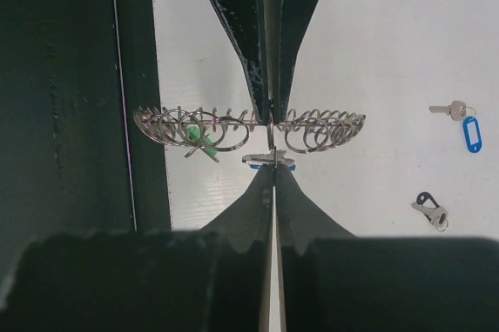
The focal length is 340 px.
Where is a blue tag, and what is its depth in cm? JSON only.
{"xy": [472, 133], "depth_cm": 43.6}
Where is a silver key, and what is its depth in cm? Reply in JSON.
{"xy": [455, 110], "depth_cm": 42.9}
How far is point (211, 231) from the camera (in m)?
0.080
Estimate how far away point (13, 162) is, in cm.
31.5
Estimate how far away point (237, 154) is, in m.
0.369
